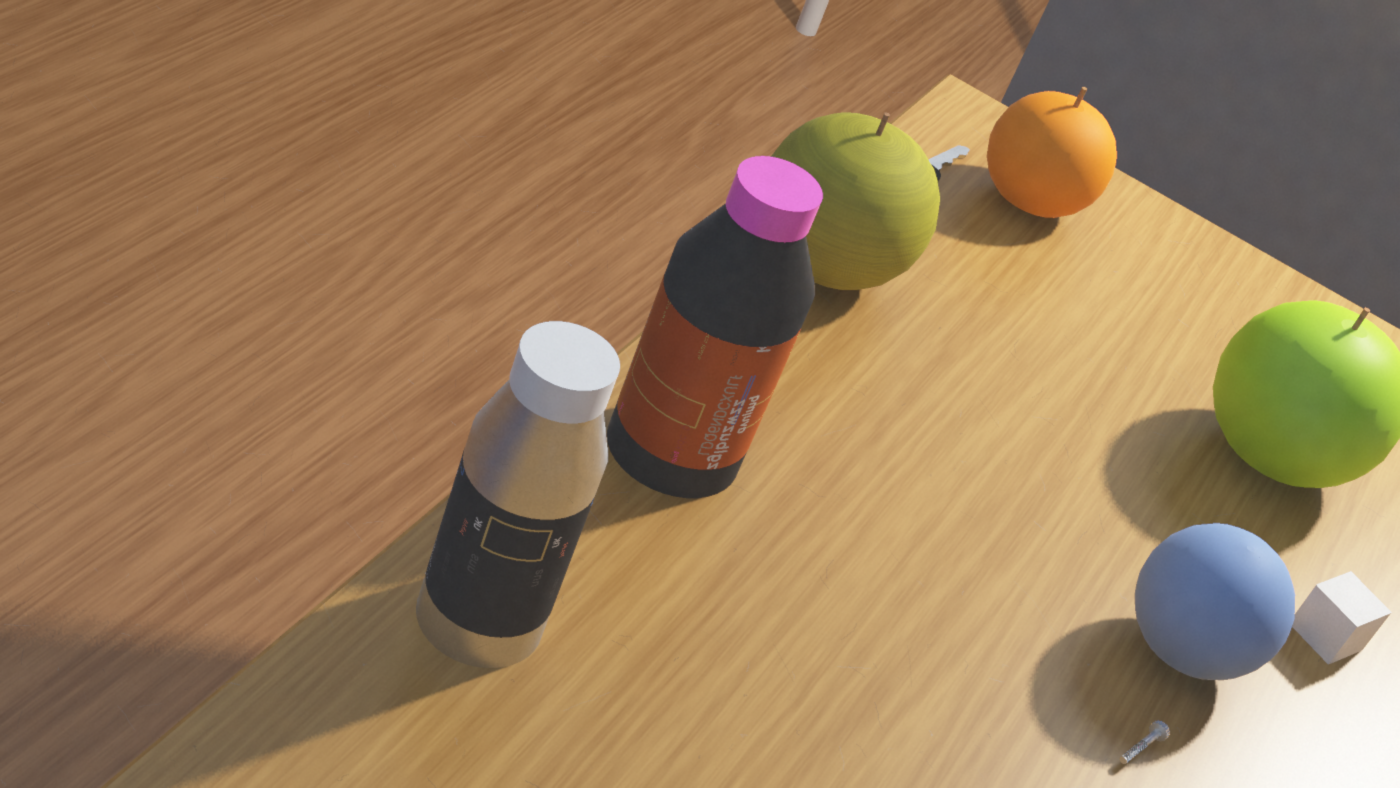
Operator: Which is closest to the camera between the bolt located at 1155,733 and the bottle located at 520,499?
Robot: The bottle
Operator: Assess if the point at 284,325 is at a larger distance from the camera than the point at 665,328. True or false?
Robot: True
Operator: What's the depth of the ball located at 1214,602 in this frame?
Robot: Approximately 27.4 in
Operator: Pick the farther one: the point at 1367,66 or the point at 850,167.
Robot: The point at 1367,66
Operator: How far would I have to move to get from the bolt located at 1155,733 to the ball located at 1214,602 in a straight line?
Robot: Approximately 2.0 in
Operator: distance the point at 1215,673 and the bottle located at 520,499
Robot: Approximately 10.9 in
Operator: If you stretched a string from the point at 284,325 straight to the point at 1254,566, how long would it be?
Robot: Approximately 51.3 in
